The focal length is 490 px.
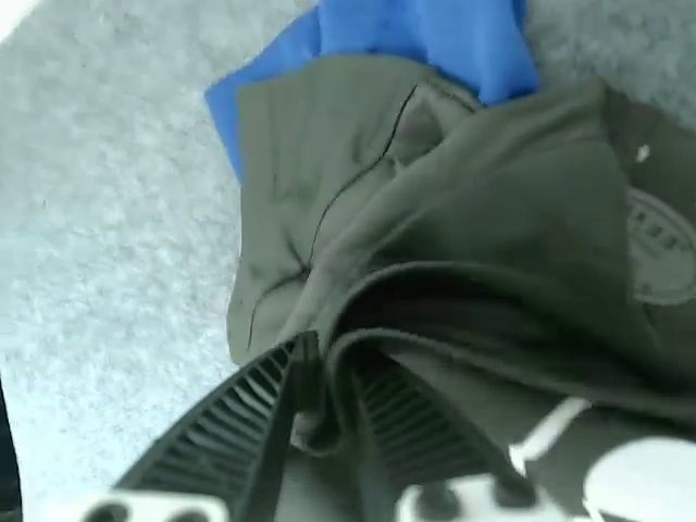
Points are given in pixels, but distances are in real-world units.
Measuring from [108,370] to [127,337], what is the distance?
2.7 centimetres

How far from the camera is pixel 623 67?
0.162 meters

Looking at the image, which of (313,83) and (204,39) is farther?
(204,39)

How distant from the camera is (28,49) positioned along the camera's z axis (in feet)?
1.014

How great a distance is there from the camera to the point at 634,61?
16.1 cm

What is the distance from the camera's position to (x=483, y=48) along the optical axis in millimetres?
149

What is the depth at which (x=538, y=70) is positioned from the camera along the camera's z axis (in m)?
0.174

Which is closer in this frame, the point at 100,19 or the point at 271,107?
the point at 271,107

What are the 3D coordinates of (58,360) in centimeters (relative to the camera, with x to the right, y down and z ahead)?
(-18.2, 6.2, 31.1)

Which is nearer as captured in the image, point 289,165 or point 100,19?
point 289,165

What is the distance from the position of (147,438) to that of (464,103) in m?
0.243

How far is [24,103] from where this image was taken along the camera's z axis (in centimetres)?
31.4

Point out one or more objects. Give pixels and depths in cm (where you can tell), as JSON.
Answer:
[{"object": "olive-green shirt", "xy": [457, 240]}, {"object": "blue shirt", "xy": [423, 39], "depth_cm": 16.4}]

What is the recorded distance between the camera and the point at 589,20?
0.166 meters

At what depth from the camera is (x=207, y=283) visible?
9.88 inches

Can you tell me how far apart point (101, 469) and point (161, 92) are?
0.221m

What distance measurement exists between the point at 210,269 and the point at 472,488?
198 mm

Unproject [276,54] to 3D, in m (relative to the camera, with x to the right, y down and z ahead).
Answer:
(-0.030, -0.089, 0.211)
